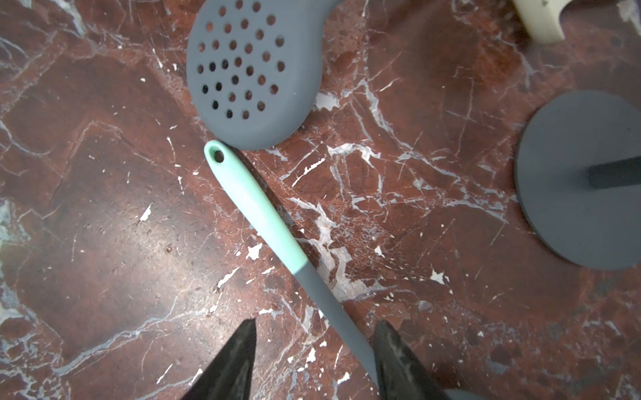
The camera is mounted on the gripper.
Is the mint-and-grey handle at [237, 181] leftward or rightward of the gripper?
Left.
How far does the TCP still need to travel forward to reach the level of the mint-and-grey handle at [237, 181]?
~8.5 centimetres.
